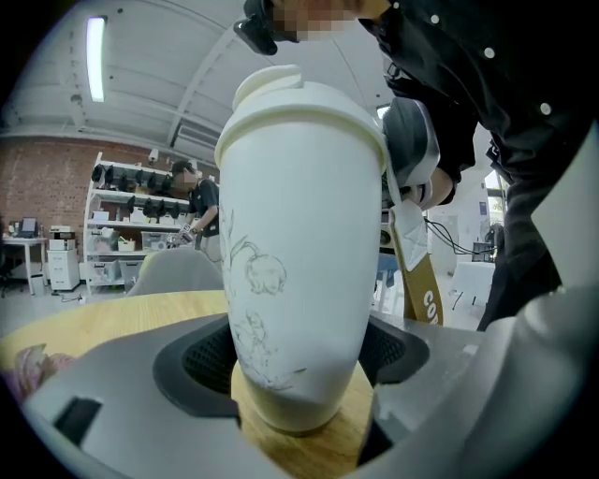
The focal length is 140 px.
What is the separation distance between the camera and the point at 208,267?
587mm

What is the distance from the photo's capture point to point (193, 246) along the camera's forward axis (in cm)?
203.3

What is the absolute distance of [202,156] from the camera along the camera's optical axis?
8.110 feet

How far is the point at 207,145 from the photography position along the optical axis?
2131mm

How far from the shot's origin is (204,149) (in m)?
2.222

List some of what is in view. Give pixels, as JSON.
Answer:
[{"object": "badge", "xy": [416, 271]}, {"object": "bottle", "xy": [299, 263]}]

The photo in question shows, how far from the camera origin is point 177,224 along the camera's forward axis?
192.1 cm

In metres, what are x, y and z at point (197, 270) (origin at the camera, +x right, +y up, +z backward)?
(-0.478, -0.147, -0.570)

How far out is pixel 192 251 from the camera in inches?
22.55

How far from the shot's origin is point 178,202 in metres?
1.881
